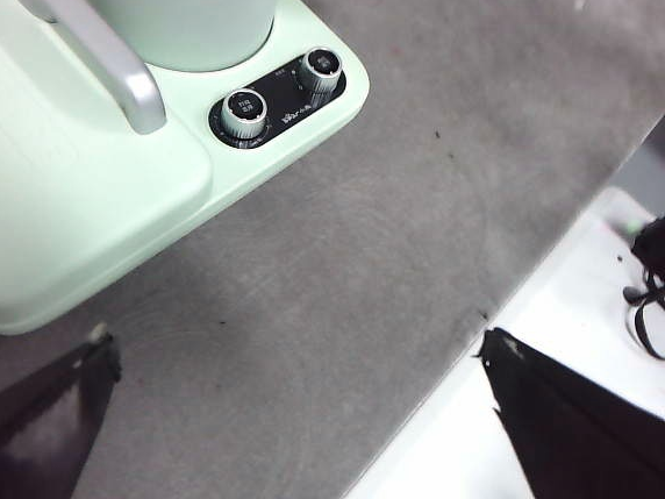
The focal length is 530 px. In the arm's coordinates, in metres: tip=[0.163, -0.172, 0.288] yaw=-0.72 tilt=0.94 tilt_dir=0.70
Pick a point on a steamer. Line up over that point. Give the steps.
Steamer: pixel (181, 22)
Where the gripper would land: (222, 481)
Gap right in the picture ≈ -0.058 m
Gap up in the picture ≈ 0.272 m
Picture right, in the arm's axes = (cos(yaw), sin(yaw)) = (cos(-0.72), sin(-0.72)) = (0.752, -0.659)
Picture up, in the arm's axes = (-sin(yaw), cos(yaw)) = (0.659, 0.752)
Move = gap right × picture right + gap up × picture up = -0.058 × (0.752, -0.659) + 0.272 × (0.659, 0.752) = (0.136, 0.243) m
Target = tip + move = (0.163, -0.172) + (0.136, 0.243) = (0.299, 0.071) m
Distance to move = √(0.136² + 0.243²) = 0.278 m
Already lined up (within 0.02 m)? 0.278 ≥ 0.02, so no
